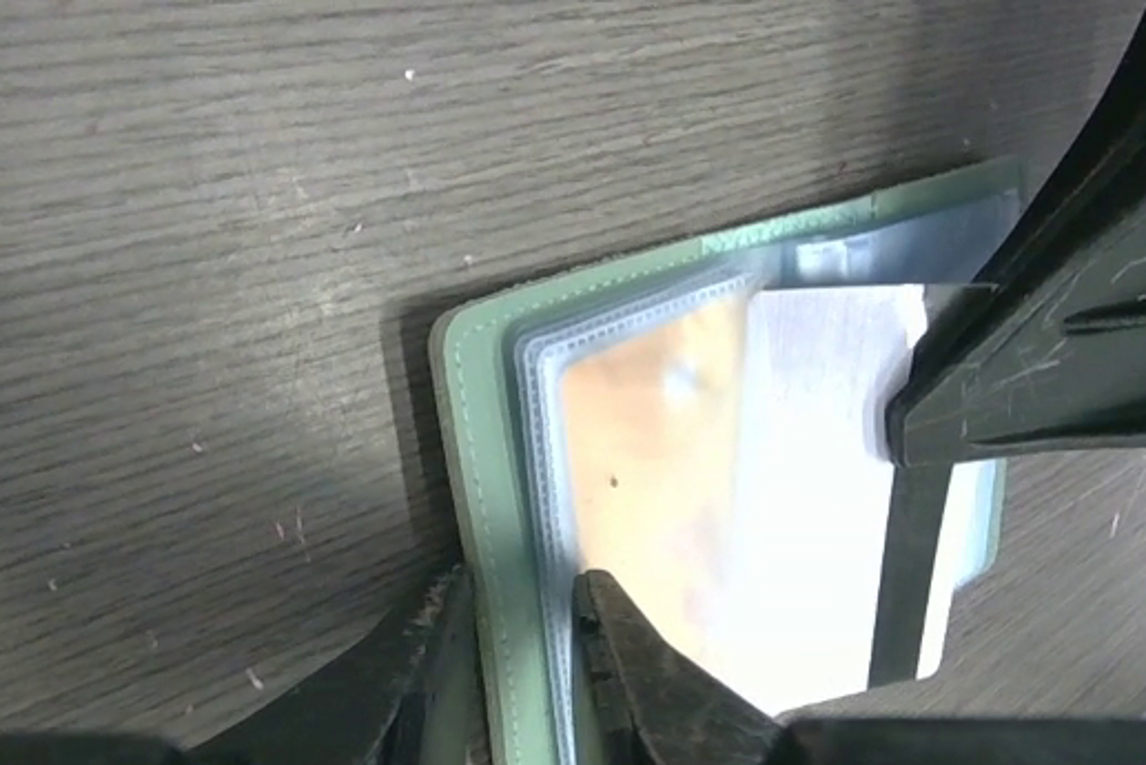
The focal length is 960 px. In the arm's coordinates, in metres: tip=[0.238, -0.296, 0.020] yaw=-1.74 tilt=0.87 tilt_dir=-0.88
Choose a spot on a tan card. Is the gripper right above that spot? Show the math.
Tan card: pixel (635, 464)
Going straight down, the gripper lands at: (499, 574)
Offset right in the image ≈ 0.026 m
Offset up in the image ≈ 0.015 m
Image right, in the arm's axes = (cos(yaw), sin(yaw)) = (cos(-1.74), sin(-1.74)) = (-0.168, -0.986)
Image up, in the arm's axes = (-sin(yaw), cos(yaw)) = (0.986, -0.168)
Move = offset right * image right + offset up * image up = 0.026 * (-0.168, -0.986) + 0.015 * (0.986, -0.168) = (0.010, -0.028) m
Goal = tip + move = (0.238, -0.296) + (0.010, -0.028) = (0.248, -0.324) m
Distance to move = sqrt(0.010^2 + (-0.028)^2) = 0.030 m
Lined up (within 0.02 m)? 0.030 >= 0.02, so no
